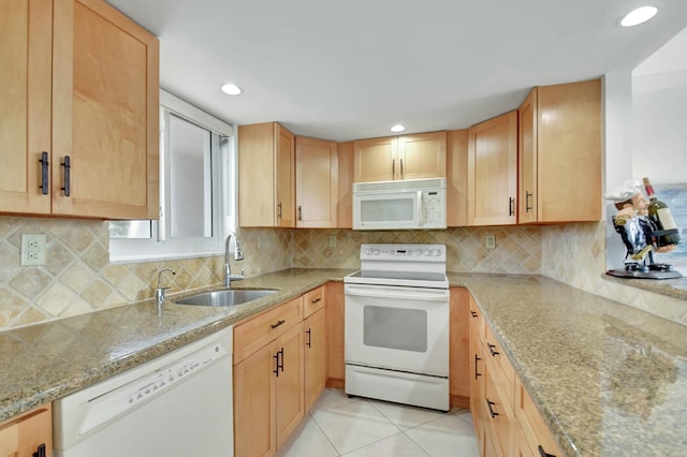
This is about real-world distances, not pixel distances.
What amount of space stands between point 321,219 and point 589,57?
200cm

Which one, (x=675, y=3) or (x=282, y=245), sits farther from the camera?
(x=282, y=245)

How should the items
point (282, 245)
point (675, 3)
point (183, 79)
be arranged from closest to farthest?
1. point (675, 3)
2. point (183, 79)
3. point (282, 245)

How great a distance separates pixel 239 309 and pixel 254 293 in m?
0.63

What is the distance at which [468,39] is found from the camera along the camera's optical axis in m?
1.31

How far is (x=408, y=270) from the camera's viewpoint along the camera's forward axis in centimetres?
267

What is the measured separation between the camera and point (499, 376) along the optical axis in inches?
46.9

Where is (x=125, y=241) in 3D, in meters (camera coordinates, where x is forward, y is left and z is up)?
(1.55, 1.12, -0.07)

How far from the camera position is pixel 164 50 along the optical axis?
138 centimetres

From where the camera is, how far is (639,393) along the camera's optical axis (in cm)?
66

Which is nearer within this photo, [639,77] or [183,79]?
[183,79]

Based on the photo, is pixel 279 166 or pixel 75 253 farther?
pixel 279 166

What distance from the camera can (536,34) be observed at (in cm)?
128

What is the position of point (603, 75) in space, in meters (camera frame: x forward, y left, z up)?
(1.61, -1.39, 0.82)

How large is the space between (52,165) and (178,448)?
39.6 inches

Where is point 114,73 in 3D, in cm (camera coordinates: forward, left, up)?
(115, 88, 59)

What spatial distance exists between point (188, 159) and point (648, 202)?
8.46 ft

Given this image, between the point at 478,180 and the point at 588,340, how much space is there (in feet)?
5.11

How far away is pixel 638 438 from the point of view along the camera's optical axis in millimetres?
505

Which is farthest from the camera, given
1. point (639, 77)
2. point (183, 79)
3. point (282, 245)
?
point (282, 245)

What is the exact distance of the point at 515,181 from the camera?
2066 millimetres

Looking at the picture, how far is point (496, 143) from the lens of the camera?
220cm

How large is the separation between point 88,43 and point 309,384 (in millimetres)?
2096
